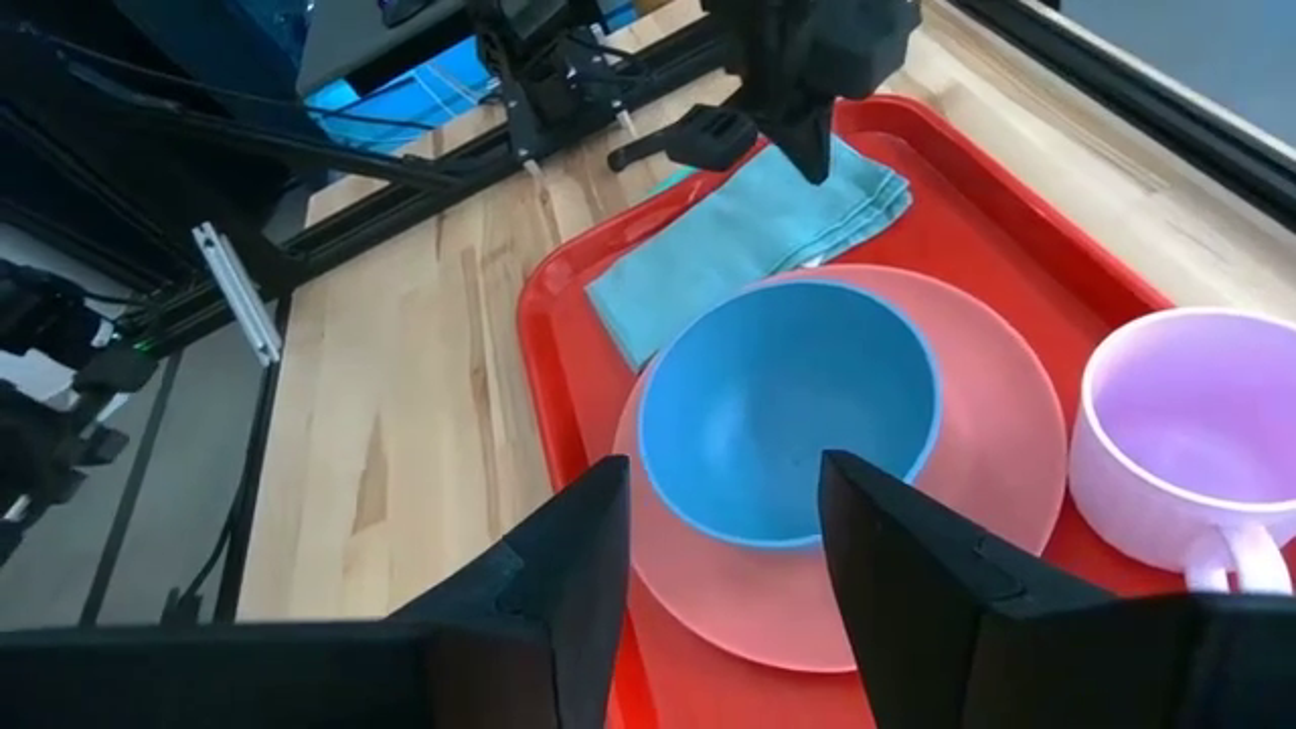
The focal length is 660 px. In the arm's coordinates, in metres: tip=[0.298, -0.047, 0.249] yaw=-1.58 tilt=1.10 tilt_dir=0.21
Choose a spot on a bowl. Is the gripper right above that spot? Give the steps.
Bowl: at (790, 408)
Going straight down, the gripper lands: below the image
Error right in the image ≈ -0.023 m
Error up in the image ≈ 0.172 m
Image right, in the arm's axes = (cos(yaw), sin(yaw)) = (cos(-1.58), sin(-1.58)) = (-0.009, -1.000)
Image up, in the arm's axes = (-sin(yaw), cos(yaw)) = (1.000, -0.009)
Move = error right × image right + error up × image up = -0.023 × (-0.009, -1.000) + 0.172 × (1.000, -0.009) = (0.172, 0.021) m
Goal = tip + move = (0.298, -0.047) + (0.172, 0.021) = (0.470, -0.026) m
Distance to move = √(0.172² + 0.021²) = 0.173 m
Lined up (within 0.02 m)? 0.173 ≥ 0.02, so no
